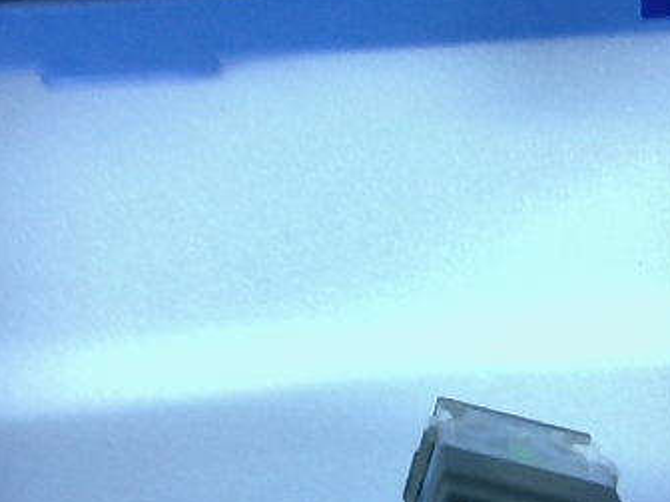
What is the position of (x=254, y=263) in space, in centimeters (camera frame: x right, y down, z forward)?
(-2.4, 0.4, 28.4)

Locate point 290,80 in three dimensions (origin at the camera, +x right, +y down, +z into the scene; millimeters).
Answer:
(-13, -49, 271)

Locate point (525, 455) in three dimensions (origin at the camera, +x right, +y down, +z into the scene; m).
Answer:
(0.036, 0.038, 0.171)

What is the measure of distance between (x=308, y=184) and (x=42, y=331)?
0.091 m

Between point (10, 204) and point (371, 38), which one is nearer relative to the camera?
point (371, 38)

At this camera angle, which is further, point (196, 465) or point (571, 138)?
point (196, 465)

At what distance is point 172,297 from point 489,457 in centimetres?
14.3

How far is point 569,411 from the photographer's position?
29.4 cm

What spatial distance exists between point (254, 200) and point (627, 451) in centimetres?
14.5

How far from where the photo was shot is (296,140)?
27.5 centimetres

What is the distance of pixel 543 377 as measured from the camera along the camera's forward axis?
0.292 m

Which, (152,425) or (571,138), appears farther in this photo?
(152,425)

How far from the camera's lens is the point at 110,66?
0.161 m

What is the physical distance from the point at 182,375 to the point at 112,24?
0.154 m

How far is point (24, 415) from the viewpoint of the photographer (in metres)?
0.296

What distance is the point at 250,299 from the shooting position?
287 millimetres

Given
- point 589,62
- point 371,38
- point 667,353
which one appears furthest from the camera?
point 667,353

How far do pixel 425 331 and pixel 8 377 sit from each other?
0.415ft

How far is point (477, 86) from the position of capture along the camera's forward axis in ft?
0.886

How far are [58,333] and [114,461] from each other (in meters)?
0.044

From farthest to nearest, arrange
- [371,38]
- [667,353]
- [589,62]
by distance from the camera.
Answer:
[667,353], [589,62], [371,38]

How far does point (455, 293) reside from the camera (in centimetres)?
28.5

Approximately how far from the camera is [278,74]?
0.271m
